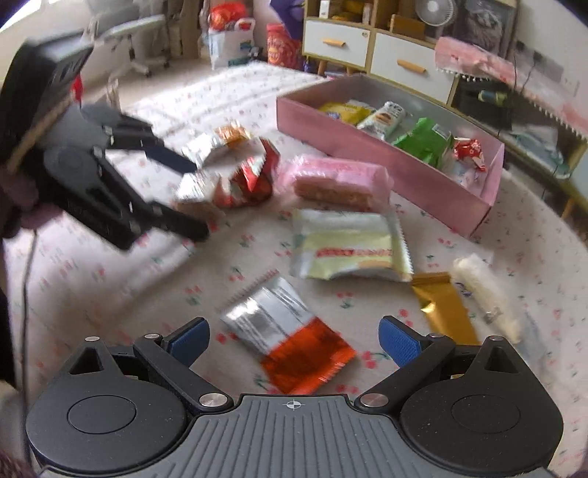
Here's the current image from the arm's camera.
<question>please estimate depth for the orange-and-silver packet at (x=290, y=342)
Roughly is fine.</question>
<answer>about 15 cm</answer>
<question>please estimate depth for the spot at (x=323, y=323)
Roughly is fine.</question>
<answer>about 16 cm</answer>
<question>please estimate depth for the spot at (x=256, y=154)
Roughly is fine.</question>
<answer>about 28 cm</answer>
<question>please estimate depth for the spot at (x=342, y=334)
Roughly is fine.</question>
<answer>about 17 cm</answer>
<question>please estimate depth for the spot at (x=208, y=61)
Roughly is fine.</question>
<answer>about 164 cm</answer>
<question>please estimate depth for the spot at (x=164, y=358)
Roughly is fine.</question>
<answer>about 7 cm</answer>
